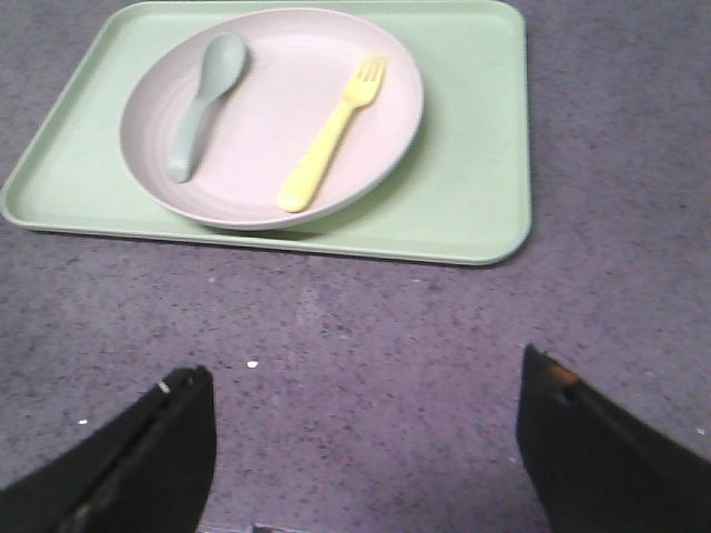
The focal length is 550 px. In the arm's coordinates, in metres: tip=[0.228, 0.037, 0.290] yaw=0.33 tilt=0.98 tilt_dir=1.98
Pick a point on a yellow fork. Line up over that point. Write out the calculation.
Yellow fork: at (331, 133)
Going straight down, the gripper lands: below the picture
Gap right in the picture ≈ -0.040 m
Gap up in the picture ≈ 0.267 m
Picture right, in the arm's axes = (cos(yaw), sin(yaw)) = (cos(0.33), sin(0.33)) = (0.946, 0.324)
Picture up, in the arm's axes = (-sin(yaw), cos(yaw)) = (-0.324, 0.946)
Move = gap right * picture right + gap up * picture up = -0.040 * (0.946, 0.324) + 0.267 * (-0.324, 0.946) = (-0.124, 0.240) m
Goal = tip + move = (0.228, 0.037) + (-0.124, 0.240) = (0.104, 0.277) m
Distance to move = sqrt((-0.124)^2 + 0.240^2) = 0.270 m
Lined up before moving (within 0.02 m)? 0.270 >= 0.02, so no
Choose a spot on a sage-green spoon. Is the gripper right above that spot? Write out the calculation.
Sage-green spoon: at (200, 102)
Going straight down, the gripper lands: below the picture
Gap right in the picture ≈ -0.149 m
Gap up in the picture ≈ 0.321 m
Picture right, in the arm's axes = (cos(yaw), sin(yaw)) = (cos(0.33), sin(0.33)) = (0.946, 0.324)
Picture up, in the arm's axes = (-sin(yaw), cos(yaw)) = (-0.324, 0.946)
Move = gap right * picture right + gap up * picture up = -0.149 * (0.946, 0.324) + 0.321 * (-0.324, 0.946) = (-0.245, 0.255) m
Goal = tip + move = (0.228, 0.037) + (-0.245, 0.255) = (-0.017, 0.292) m
Distance to move = sqrt((-0.245)^2 + 0.255^2) = 0.354 m
Lined up (within 0.02 m)? 0.354 >= 0.02, so no
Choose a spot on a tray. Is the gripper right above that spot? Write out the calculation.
Tray: at (467, 167)
Going straight down, the gripper lands: below the picture
Gap right in the picture ≈ 0.056 m
Gap up in the picture ≈ 0.230 m
Picture right, in the arm's axes = (cos(yaw), sin(yaw)) = (cos(0.33), sin(0.33)) = (0.946, 0.324)
Picture up, in the arm's axes = (-sin(yaw), cos(yaw)) = (-0.324, 0.946)
Move = gap right * picture right + gap up * picture up = 0.056 * (0.946, 0.324) + 0.230 * (-0.324, 0.946) = (-0.022, 0.236) m
Goal = tip + move = (0.228, 0.037) + (-0.022, 0.236) = (0.206, 0.273) m
Distance to move = sqrt((-0.022)^2 + 0.236^2) = 0.237 m
Lined up (within 0.02 m)? 0.237 >= 0.02, so no
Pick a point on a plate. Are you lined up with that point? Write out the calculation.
Plate: at (272, 111)
Going straight down, the gripper lands: below the picture
Gap right in the picture ≈ -0.089 m
Gap up in the picture ≈ 0.306 m
Picture right, in the arm's axes = (cos(yaw), sin(yaw)) = (cos(0.33), sin(0.33)) = (0.946, 0.324)
Picture up, in the arm's axes = (-sin(yaw), cos(yaw)) = (-0.324, 0.946)
Move = gap right * picture right + gap up * picture up = -0.089 * (0.946, 0.324) + 0.306 * (-0.324, 0.946) = (-0.183, 0.261) m
Goal = tip + move = (0.228, 0.037) + (-0.183, 0.261) = (0.045, 0.298) m
Distance to move = sqrt((-0.183)^2 + 0.261^2) = 0.319 m
Lined up (within 0.02 m)? 0.319 >= 0.02, so no
